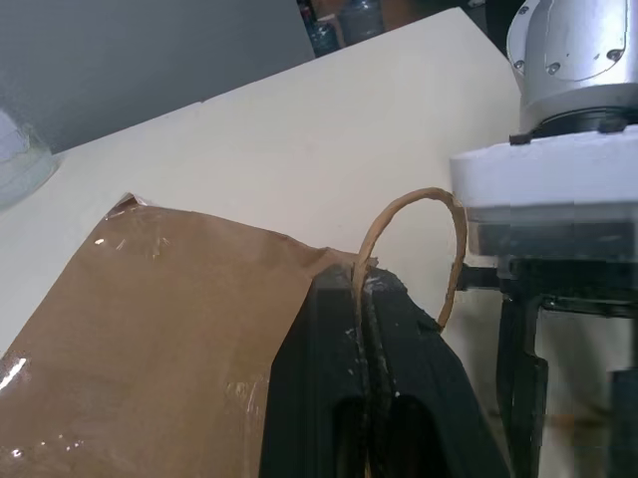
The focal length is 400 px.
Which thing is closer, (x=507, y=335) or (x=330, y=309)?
(x=330, y=309)

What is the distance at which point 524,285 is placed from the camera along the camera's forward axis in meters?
0.127

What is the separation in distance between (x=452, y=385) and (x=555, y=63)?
0.140 metres

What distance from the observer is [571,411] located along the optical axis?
0.482 ft

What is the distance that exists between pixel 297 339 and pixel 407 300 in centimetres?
2.3

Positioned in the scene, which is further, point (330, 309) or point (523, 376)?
point (523, 376)

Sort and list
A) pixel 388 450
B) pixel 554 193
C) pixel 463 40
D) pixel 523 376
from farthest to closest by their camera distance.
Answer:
pixel 463 40, pixel 523 376, pixel 554 193, pixel 388 450

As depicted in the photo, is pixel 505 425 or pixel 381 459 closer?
pixel 381 459

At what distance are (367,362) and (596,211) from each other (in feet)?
0.232

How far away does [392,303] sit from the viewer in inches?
2.94

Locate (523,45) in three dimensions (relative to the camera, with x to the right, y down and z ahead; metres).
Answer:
(0.085, -0.080, 0.162)

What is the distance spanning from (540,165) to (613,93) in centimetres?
6.0

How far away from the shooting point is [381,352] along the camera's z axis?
6.4 centimetres

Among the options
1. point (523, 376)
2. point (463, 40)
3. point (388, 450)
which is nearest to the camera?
point (388, 450)

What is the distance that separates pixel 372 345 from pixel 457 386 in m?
0.015

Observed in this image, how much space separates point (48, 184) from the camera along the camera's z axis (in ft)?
1.949

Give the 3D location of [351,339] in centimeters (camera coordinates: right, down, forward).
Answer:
(0.5, 1.7, 6.6)

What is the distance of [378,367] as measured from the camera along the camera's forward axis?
2.46 inches

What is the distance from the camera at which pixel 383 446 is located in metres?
0.062

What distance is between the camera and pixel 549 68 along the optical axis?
147 millimetres

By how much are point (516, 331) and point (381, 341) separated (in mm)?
87

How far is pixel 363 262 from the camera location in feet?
0.292

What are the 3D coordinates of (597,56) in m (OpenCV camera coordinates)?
(0.097, -0.064, 0.136)
